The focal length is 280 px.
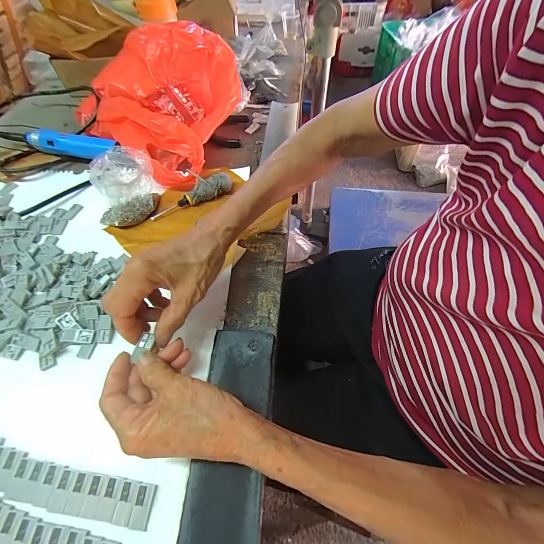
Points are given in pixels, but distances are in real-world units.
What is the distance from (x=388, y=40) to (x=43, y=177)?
2006 millimetres

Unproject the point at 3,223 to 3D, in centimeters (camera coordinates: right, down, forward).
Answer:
(-37.0, -6.7, 38.9)

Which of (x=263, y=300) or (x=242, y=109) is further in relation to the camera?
(x=242, y=109)

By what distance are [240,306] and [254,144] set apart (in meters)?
0.319

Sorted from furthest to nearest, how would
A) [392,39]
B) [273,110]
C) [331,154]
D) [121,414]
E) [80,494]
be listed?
1. [392,39]
2. [273,110]
3. [331,154]
4. [80,494]
5. [121,414]

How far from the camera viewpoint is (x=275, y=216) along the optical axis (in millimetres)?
355

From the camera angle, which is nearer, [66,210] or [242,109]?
[66,210]

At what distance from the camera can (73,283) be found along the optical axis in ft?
1.084

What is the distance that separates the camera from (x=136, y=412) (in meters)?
0.197

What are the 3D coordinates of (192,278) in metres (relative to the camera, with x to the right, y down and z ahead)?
(-0.066, 0.005, 0.232)

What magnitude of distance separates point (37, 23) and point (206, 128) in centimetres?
57.1

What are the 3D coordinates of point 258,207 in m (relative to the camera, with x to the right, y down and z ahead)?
(-0.013, -0.063, 0.274)

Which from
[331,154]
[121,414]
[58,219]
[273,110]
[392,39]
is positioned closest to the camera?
[121,414]

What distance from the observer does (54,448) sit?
0.795 ft

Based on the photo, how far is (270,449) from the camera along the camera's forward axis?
0.186 meters

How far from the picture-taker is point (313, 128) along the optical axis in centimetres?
30.2

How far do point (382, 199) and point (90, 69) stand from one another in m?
1.048

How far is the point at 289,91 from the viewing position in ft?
1.972

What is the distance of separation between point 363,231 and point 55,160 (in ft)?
3.117

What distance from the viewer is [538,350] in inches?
7.38

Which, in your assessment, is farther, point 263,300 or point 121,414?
point 263,300

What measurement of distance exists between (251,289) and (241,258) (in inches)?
1.82

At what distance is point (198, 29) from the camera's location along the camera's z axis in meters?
0.508
